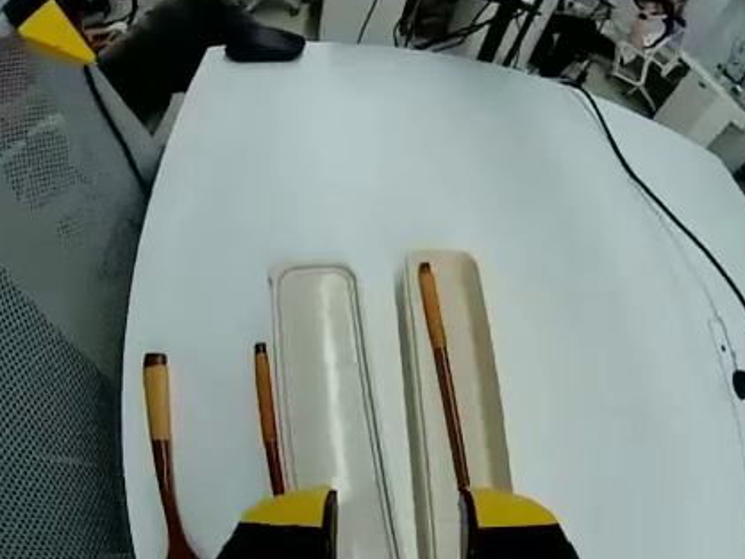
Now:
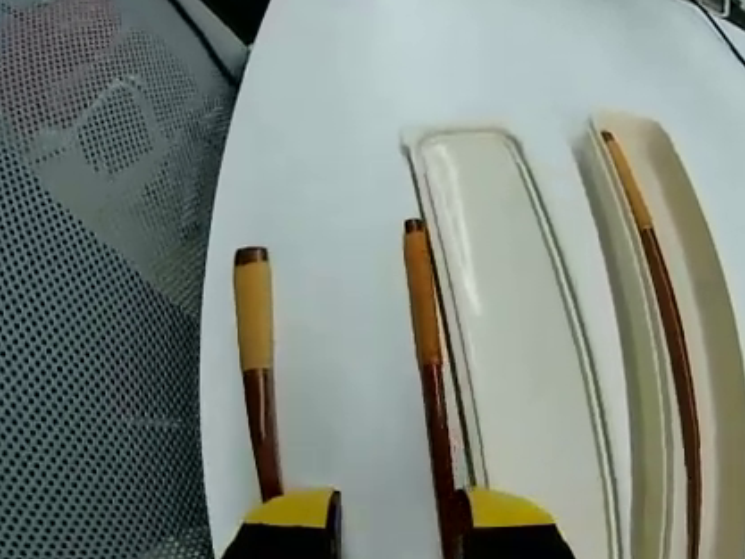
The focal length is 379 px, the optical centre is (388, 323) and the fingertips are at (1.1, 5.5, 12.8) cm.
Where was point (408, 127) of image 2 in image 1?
[275, 262]
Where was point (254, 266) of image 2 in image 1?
[157, 368]
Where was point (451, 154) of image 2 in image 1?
[299, 289]
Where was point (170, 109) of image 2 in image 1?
[86, 186]
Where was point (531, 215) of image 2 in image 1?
[351, 343]
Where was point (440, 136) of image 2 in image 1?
[295, 271]
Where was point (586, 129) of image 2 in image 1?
[406, 266]
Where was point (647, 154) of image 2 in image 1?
[459, 279]
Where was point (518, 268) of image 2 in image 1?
[334, 384]
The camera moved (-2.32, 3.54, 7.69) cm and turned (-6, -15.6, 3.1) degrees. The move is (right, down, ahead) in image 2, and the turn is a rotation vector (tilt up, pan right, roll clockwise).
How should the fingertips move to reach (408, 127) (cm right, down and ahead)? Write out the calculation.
In image 1: (275, 262)
Lens distortion: too large to triangulate
Depth ≈ 17.8 cm
Right of the camera ≈ 1.0 cm
Down from the camera ≈ -10.2 cm
From the fingertips = (right, down, depth) - fingertips = (1.0, -10.2, 17.8) - (1.1, 5.5, 12.8) = (-0.1, -15.7, 5.0) cm
Between the fingers? no
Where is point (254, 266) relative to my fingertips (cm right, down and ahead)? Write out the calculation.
In image 1: (157, 368)
Lens distortion: too large to triangulate
Depth ≈ 15.2 cm
Right of the camera ≈ -5.7 cm
Down from the camera ≈ -2.4 cm
From the fingertips = (right, down, depth) - fingertips = (-5.7, -2.4, 15.2) - (1.1, 5.5, 12.8) = (-6.8, -7.9, 2.4) cm
Between the fingers? no
